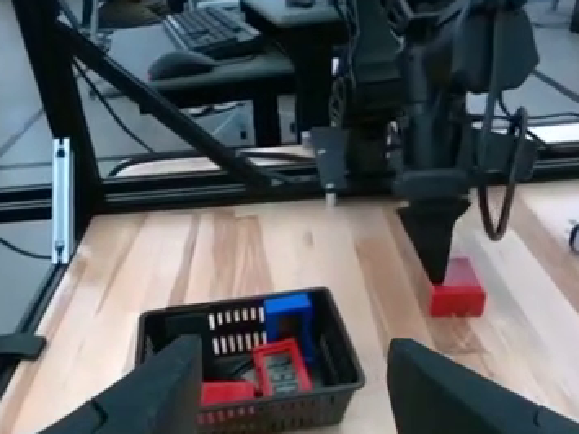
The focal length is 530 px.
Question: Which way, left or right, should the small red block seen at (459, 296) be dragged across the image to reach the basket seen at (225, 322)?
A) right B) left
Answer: B

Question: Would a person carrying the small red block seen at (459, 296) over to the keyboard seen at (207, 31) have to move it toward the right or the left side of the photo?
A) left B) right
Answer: A

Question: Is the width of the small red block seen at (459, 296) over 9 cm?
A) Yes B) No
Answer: B

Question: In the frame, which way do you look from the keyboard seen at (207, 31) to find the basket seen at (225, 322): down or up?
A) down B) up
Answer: A

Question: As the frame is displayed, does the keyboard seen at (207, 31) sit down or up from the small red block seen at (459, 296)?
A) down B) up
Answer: B

